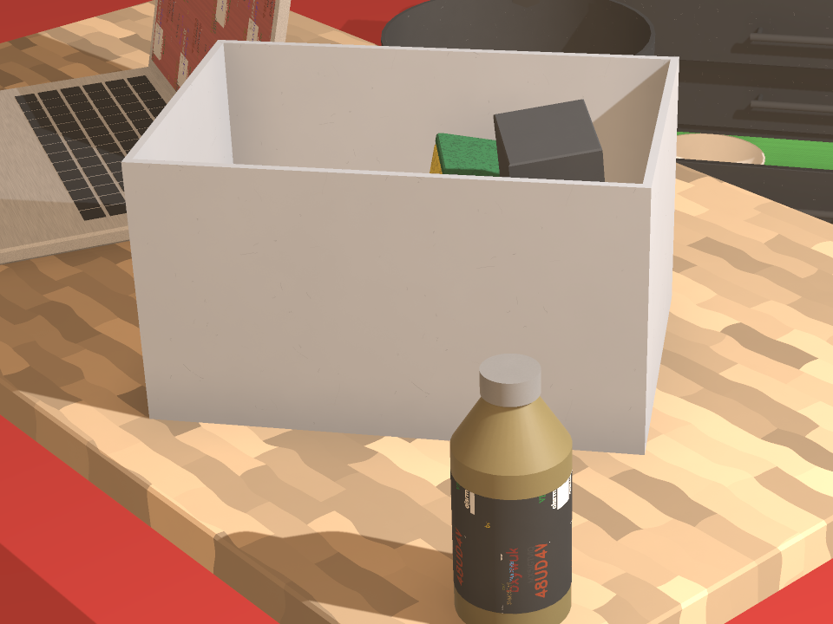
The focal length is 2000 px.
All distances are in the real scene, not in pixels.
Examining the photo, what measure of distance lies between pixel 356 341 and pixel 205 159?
192mm

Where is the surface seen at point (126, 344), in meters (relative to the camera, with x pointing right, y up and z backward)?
(-0.189, -0.021, -1.300)

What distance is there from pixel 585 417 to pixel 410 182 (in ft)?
0.570

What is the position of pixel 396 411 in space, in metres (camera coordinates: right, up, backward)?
(-0.012, -0.059, -1.179)

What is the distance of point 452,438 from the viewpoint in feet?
3.263

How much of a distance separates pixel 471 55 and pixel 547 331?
227mm

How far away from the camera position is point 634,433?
1.155 m

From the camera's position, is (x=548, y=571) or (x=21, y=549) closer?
(x=548, y=571)

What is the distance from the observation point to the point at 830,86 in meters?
2.854

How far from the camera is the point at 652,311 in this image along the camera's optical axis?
115.6cm

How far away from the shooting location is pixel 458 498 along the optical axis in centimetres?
99.2

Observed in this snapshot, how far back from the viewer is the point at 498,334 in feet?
3.745

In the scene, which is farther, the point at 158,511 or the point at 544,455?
the point at 158,511

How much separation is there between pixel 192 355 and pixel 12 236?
29.2 cm

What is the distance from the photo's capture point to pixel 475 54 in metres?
1.274

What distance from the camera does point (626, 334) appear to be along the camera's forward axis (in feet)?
3.695

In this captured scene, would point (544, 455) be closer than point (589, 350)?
Yes

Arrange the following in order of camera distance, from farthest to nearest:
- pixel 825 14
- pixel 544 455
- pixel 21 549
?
pixel 825 14 → pixel 21 549 → pixel 544 455

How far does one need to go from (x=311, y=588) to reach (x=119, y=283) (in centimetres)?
39.1

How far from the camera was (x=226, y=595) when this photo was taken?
7.816 feet

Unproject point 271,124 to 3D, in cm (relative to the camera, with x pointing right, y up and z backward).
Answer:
(-9.6, 12.4, -132.5)

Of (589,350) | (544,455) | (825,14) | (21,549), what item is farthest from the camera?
(825,14)

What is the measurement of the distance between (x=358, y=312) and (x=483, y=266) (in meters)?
0.081
